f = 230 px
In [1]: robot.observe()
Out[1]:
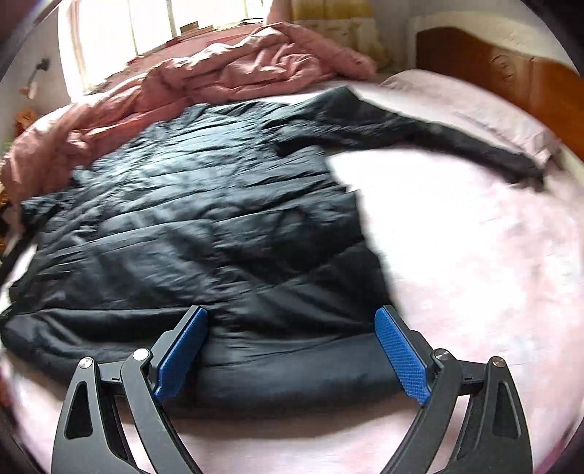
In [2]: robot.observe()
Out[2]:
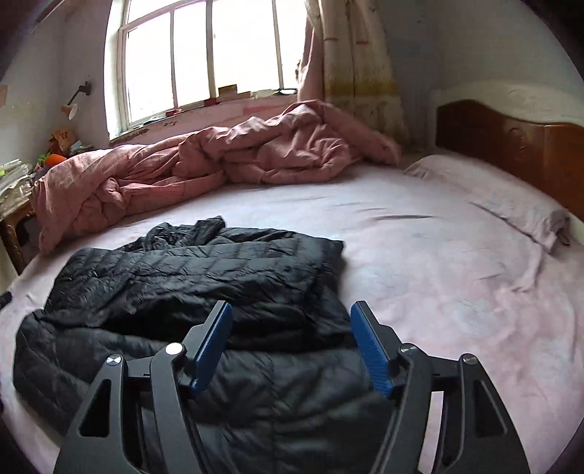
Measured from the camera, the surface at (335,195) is 577 mm away.
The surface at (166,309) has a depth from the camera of 199 mm.
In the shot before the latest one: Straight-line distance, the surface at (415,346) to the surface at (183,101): 806 mm.
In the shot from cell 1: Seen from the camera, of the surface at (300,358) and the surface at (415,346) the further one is the surface at (300,358).
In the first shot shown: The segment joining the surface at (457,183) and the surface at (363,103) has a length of 249 mm.
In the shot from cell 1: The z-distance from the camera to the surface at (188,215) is 177 mm.
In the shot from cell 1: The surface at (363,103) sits 343 mm from the camera.
